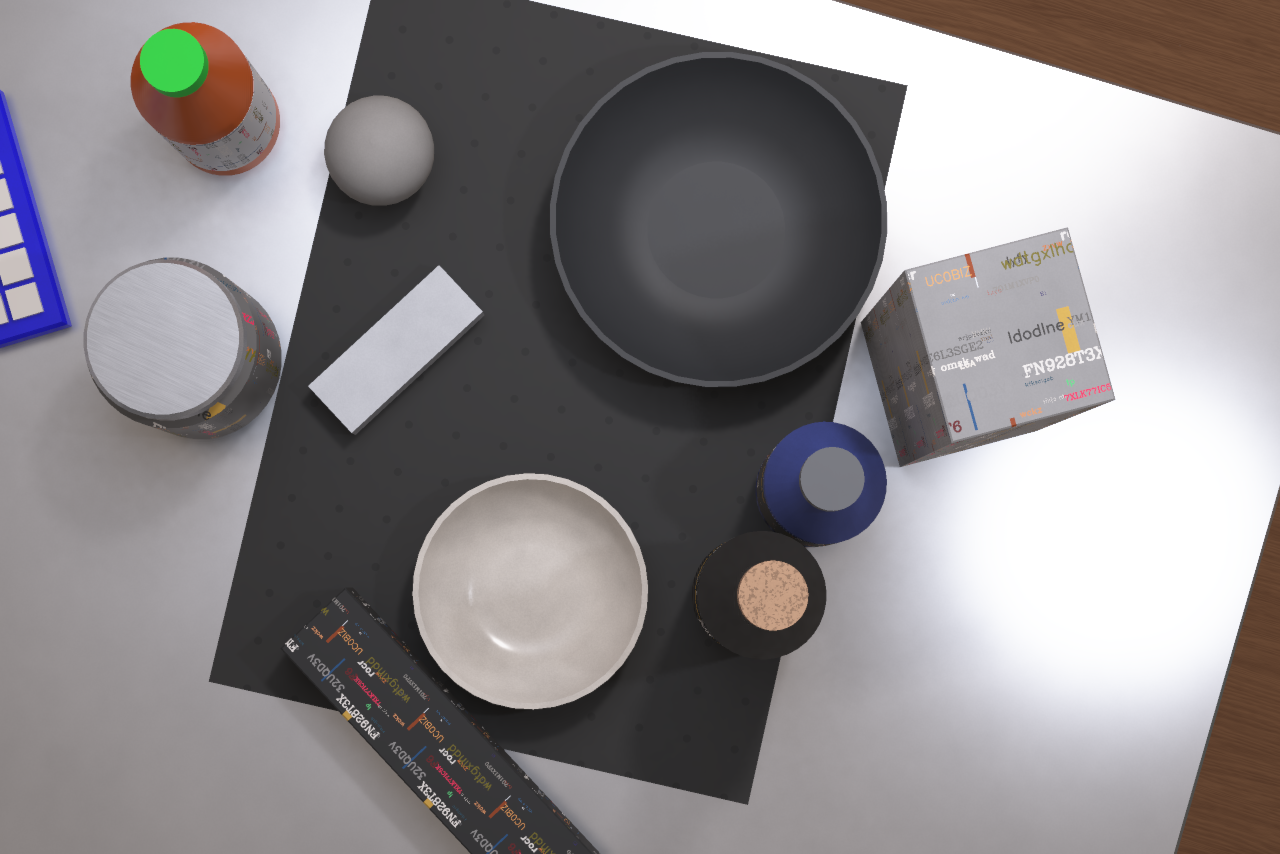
The camera sees the block at x=396, y=350 at a depth of 1.3 m.
The Euclidean distance from the block at x=396, y=350 to point x=971, y=368 measures 0.3 m.
The ball at x=379, y=150 lies at roughly 1.3 m from the camera.
In this image, the depth of point x=552, y=523 is roughly 1.3 m.
The distance between the camera and point x=627, y=276 comes out to 1.3 m.
